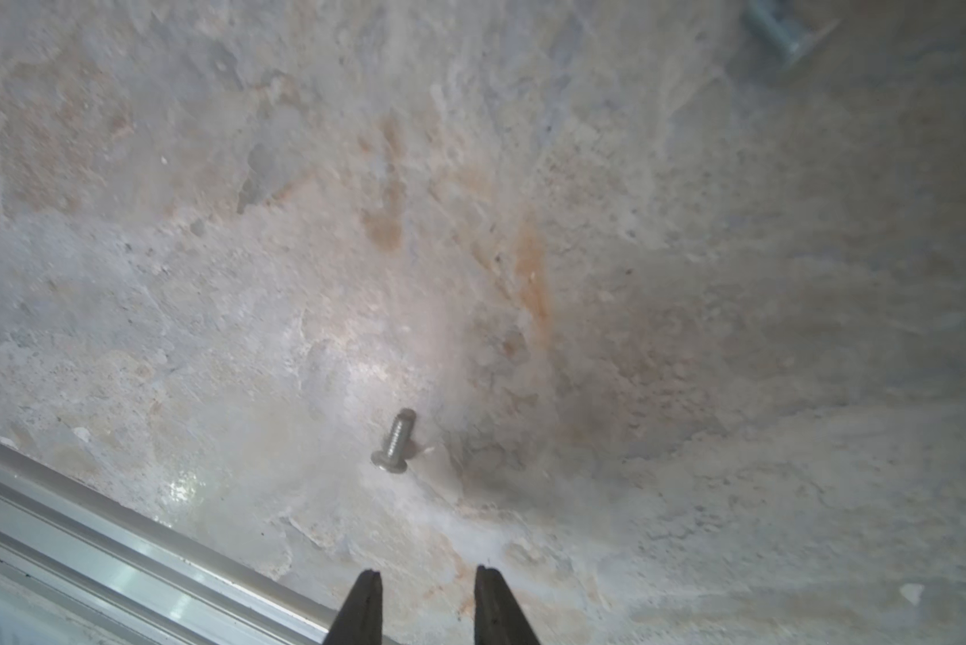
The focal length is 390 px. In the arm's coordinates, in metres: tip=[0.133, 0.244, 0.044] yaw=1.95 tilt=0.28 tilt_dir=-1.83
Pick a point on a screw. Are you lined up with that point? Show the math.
Screw: at (389, 458)
Spot straight below the gripper: (455, 498)
Gap right in the picture ≈ -0.022 m
Gap up in the picture ≈ 0.011 m
Picture right, in the arm's axes = (cos(yaw), sin(yaw)) = (cos(1.95), sin(1.95)) = (-0.370, 0.929)
Picture up, in the arm's axes = (-sin(yaw), cos(yaw)) = (-0.929, -0.370)
Move = gap right · picture right + gap up · picture up = -0.022 · (-0.370, 0.929) + 0.011 · (-0.929, -0.370) = (-0.002, -0.025) m
Goal = tip + move = (0.133, 0.244) + (-0.002, -0.025) = (0.131, 0.219) m
Distance to move = √((-0.002)² + (-0.025)²) = 0.025 m
Lined up (within 0.02 m)? 0.025 ≥ 0.02, so no
